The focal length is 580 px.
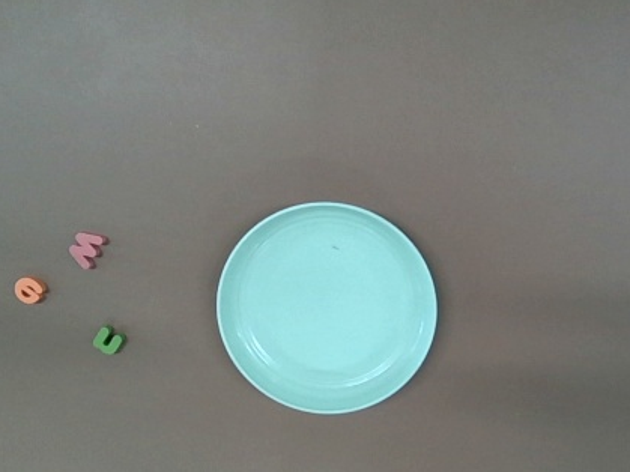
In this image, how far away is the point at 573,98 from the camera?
49.1 centimetres

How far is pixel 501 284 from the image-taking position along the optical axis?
20.56 inches

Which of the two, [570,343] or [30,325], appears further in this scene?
[30,325]

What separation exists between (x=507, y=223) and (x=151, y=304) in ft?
1.124

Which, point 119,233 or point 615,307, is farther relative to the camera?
point 119,233

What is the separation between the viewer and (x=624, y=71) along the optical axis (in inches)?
19.02

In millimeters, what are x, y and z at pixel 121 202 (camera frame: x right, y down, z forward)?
(-178, -30, 555)

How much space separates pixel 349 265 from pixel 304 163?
100 millimetres

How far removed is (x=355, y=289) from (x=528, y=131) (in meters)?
0.206

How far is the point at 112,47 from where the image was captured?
0.533 meters

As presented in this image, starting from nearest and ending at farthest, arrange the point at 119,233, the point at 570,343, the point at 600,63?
1. the point at 600,63
2. the point at 570,343
3. the point at 119,233

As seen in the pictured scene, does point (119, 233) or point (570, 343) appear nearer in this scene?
point (570, 343)

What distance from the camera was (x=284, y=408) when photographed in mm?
567

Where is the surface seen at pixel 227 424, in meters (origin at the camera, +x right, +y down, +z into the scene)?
(-0.087, 0.190, 0.578)

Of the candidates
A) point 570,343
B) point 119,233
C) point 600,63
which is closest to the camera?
point 600,63

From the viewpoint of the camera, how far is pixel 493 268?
52.1 centimetres

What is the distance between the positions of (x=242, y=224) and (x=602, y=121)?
32.9 cm

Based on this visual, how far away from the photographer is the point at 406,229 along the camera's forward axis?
1.725 ft

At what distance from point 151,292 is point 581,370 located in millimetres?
416

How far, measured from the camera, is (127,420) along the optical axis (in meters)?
0.590

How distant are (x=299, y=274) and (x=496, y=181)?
0.643ft

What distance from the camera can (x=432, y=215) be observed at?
521mm

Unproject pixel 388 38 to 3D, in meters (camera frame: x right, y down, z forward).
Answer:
(0.063, -0.166, 0.503)
